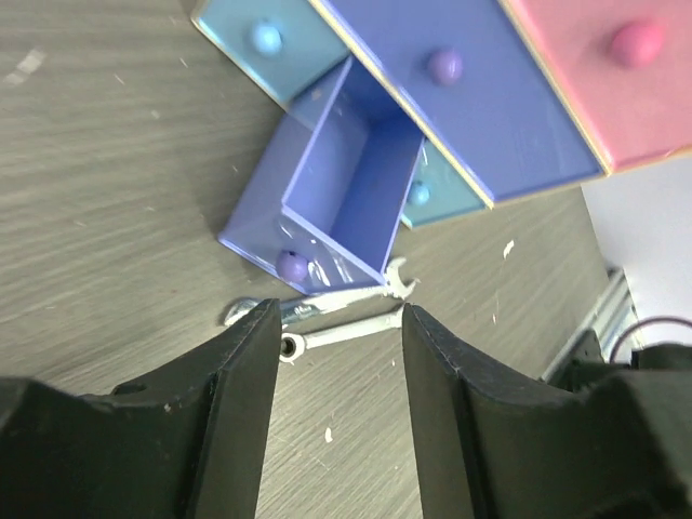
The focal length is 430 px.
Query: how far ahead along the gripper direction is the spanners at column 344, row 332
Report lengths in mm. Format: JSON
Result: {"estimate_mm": 74}
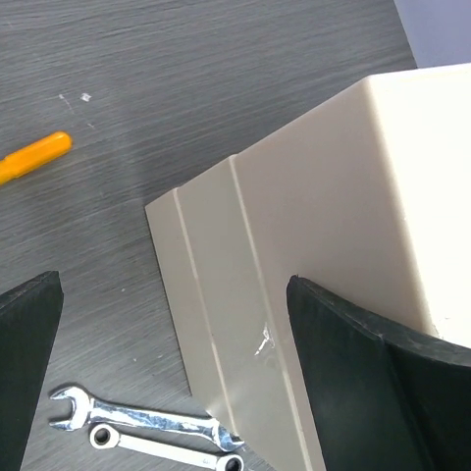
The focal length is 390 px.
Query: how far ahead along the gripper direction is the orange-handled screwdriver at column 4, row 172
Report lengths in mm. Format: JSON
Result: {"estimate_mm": 131}
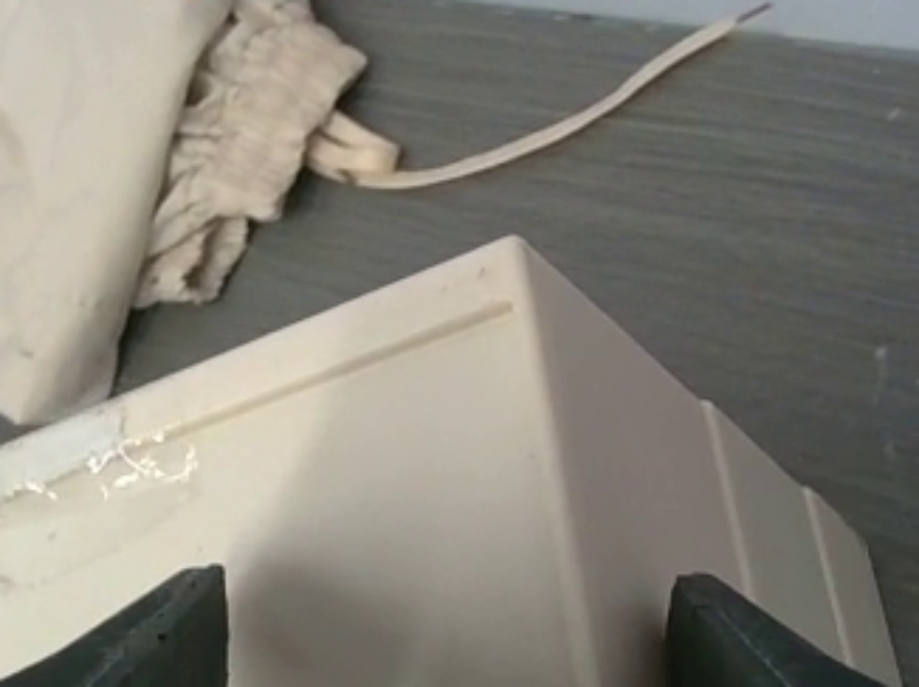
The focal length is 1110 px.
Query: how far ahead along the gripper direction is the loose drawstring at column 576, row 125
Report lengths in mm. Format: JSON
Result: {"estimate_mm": 293}
